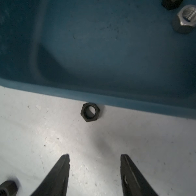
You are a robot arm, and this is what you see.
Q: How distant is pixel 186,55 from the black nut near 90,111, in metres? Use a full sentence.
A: The distance of the black nut near 90,111 from pixel 186,55 is about 0.130 metres.
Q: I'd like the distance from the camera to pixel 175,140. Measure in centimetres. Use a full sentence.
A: Measured from the camera, pixel 175,140 is 12.5 centimetres away.
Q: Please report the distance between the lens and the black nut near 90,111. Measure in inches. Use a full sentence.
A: From the lens, the black nut near 90,111 is about 5.3 inches away.
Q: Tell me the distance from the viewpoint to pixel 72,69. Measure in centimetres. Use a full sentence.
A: Pixel 72,69 sits 14.1 centimetres from the camera.
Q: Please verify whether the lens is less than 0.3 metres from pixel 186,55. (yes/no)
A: Yes.
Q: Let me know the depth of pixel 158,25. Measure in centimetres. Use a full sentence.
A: In this image, the depth of pixel 158,25 is roughly 13.7 centimetres.
